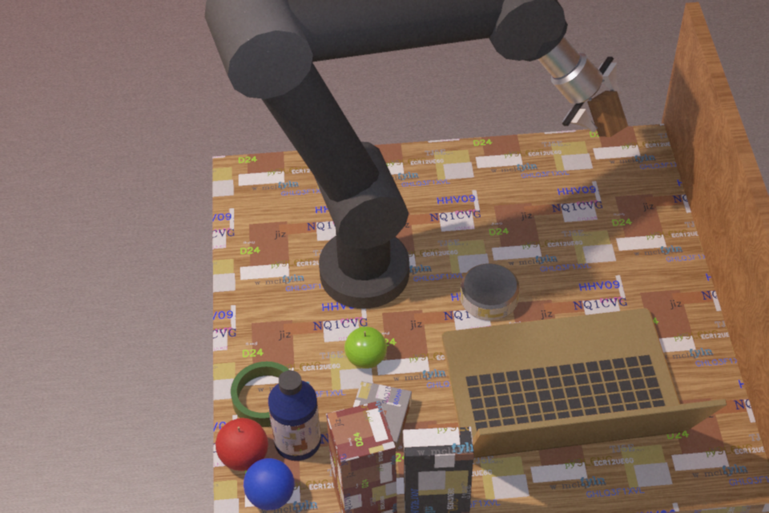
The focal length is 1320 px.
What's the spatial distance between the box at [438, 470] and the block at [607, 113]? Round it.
0.6m
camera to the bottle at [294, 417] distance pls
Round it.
1.7m
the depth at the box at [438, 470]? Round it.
1.6m
